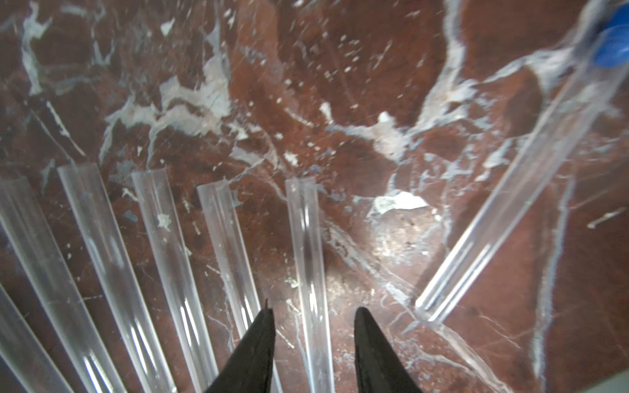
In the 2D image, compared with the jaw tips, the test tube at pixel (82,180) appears higher.
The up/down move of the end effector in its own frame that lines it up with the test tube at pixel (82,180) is 38 millimeters up.
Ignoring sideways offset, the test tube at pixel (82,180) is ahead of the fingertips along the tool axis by 54 millimeters.
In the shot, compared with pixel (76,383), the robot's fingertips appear higher.
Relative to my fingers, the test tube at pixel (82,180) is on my left.
